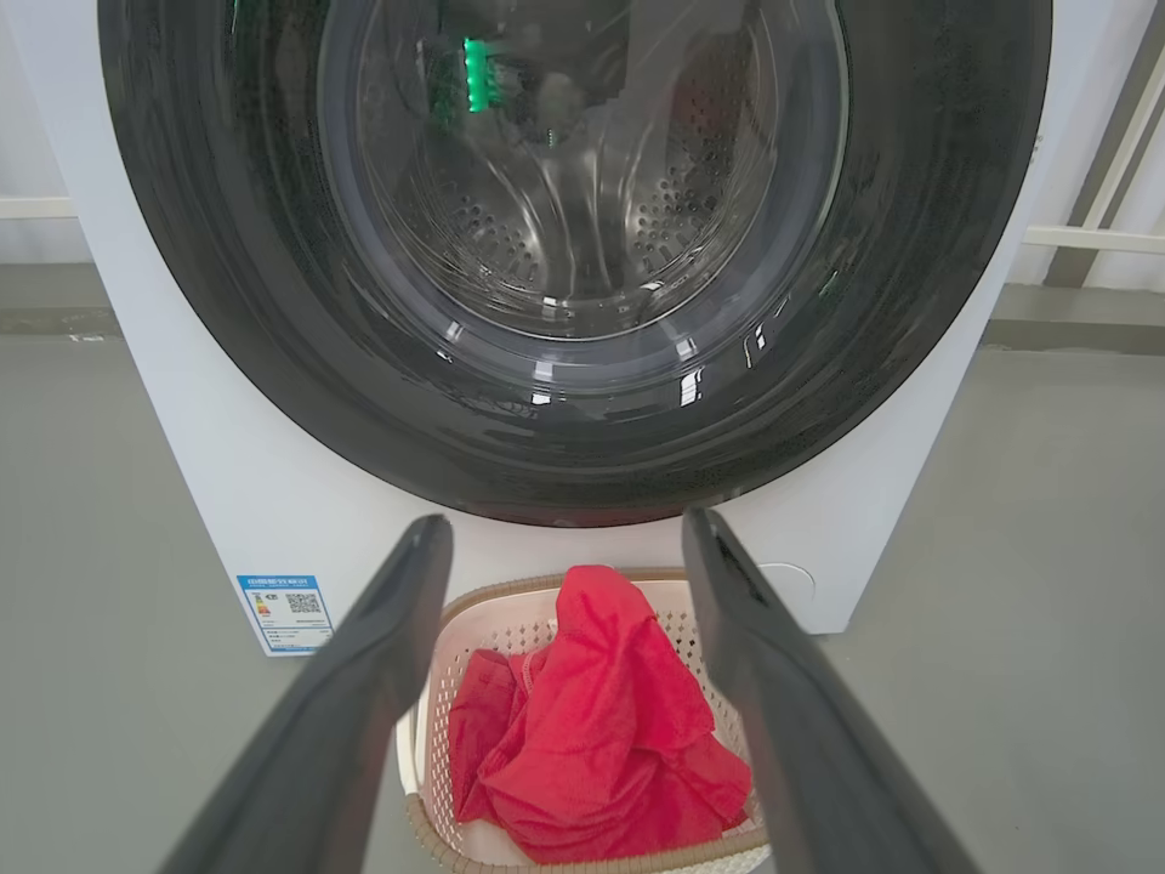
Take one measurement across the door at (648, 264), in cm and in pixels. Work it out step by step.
Physical size ≈ 46.1 cm
Edges: (165, 264), (984, 264)
Size in pixels = 984 − 165 = 819 px
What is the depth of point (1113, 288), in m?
1.372
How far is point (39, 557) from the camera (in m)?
0.640
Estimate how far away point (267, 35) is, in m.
0.281
